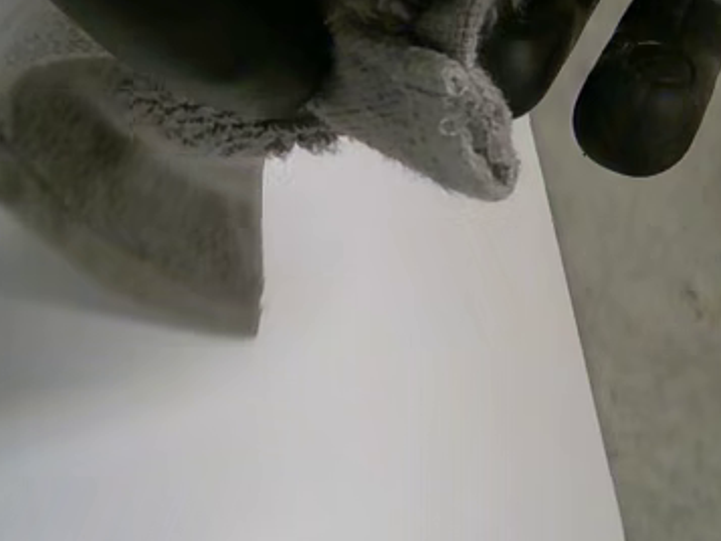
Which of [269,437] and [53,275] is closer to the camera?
[53,275]

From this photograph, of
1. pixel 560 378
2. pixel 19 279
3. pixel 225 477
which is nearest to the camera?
pixel 19 279

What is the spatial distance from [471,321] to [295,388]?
197mm

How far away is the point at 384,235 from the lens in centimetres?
50.6

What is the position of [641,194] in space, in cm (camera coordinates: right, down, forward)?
(24.9, -6.7, 69.5)

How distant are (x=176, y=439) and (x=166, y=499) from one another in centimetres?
2.4

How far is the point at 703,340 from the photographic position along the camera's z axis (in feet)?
2.23

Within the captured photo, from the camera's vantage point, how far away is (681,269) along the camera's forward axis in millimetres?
682

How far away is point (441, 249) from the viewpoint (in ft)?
1.84

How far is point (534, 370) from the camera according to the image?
64.7 cm

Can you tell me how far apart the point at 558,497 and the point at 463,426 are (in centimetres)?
14.9

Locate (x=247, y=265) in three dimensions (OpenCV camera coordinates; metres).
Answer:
(-0.056, -0.003, 0.399)

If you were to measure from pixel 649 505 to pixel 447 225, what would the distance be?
34.5 cm

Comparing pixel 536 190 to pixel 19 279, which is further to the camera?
pixel 536 190

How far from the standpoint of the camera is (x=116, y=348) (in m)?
0.34

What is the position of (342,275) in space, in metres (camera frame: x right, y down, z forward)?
(-0.010, 0.002, 0.465)

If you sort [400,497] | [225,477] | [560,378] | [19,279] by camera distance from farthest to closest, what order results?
[560,378] → [400,497] → [225,477] → [19,279]

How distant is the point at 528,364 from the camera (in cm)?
63.9

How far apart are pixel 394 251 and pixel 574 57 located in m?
0.32

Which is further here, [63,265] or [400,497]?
[400,497]

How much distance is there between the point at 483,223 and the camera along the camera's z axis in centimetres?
62.1

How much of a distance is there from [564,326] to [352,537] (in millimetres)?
349

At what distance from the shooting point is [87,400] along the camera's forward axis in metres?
0.32
